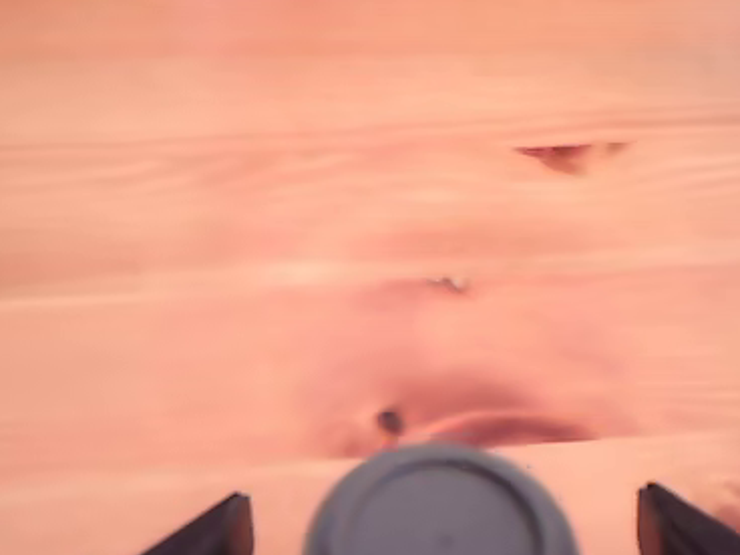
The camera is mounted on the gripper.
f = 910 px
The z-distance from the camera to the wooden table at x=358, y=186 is 0.23 metres.
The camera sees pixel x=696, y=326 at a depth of 0.20 metres.
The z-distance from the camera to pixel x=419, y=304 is 0.20 metres.
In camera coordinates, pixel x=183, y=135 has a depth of 0.25 metres.
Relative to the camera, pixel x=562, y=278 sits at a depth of 0.21 metres.
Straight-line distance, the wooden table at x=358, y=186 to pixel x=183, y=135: 0.05 metres.
